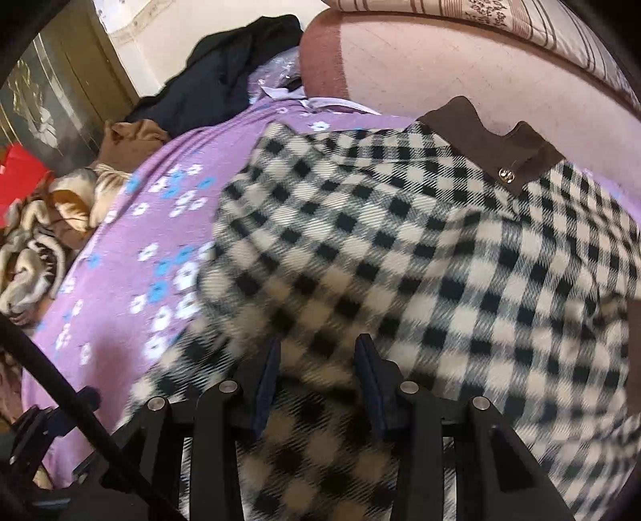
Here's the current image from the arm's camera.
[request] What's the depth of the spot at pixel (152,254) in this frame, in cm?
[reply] 21.9
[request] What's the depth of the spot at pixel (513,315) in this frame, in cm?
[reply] 10.7
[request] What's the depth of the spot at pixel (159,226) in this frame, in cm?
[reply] 24.3
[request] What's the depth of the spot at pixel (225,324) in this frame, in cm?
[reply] 13.5
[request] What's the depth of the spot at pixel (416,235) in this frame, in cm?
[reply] 15.6
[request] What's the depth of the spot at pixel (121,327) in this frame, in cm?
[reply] 17.6
